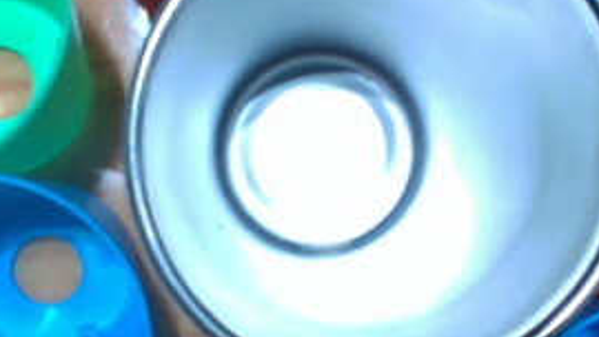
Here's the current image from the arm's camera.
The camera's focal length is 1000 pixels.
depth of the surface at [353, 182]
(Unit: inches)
12.2 inches, roughly.
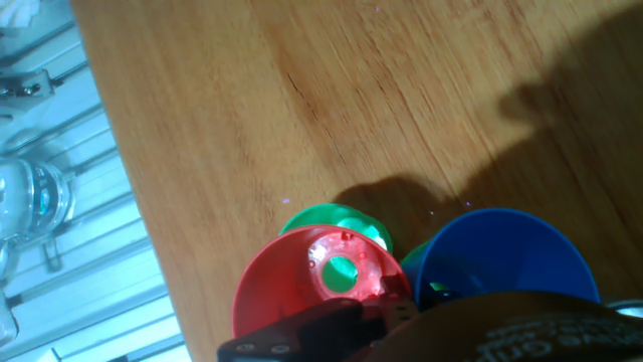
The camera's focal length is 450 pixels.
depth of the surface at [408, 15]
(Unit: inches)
14.3 inches, roughly.
